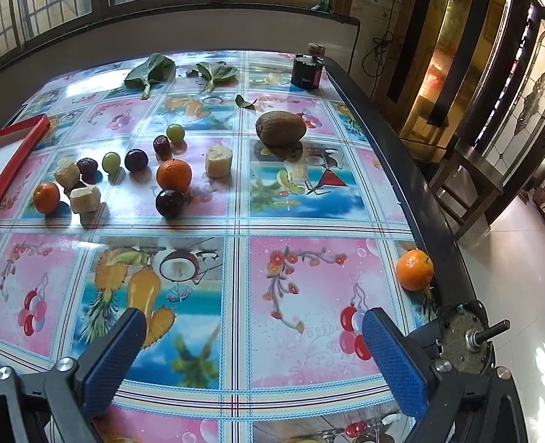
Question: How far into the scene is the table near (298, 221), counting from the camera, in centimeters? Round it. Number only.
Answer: 24

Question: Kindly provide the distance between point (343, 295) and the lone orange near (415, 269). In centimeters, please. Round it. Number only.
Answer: 7

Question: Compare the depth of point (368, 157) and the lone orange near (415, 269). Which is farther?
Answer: point (368, 157)

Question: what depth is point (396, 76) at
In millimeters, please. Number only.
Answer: 1158

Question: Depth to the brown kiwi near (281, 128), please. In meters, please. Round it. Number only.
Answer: 0.29

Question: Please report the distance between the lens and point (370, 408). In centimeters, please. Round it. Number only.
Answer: 14

